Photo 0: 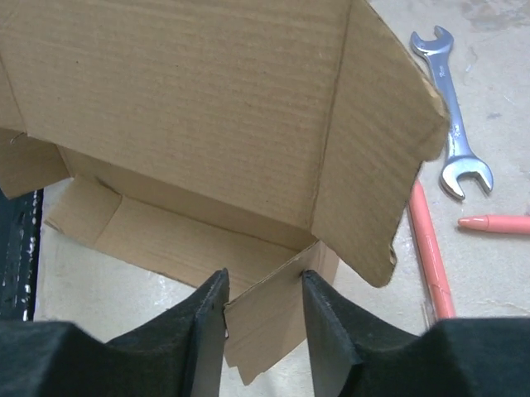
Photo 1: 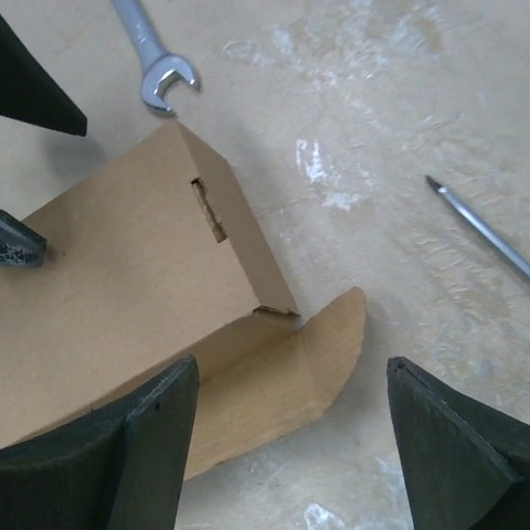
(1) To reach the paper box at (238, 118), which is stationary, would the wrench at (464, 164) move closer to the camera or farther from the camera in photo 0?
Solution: Closer
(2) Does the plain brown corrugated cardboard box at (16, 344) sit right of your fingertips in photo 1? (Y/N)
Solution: N
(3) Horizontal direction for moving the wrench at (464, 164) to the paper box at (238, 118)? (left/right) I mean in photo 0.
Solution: Left
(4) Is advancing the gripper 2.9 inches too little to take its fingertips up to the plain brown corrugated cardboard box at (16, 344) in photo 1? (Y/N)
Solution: N
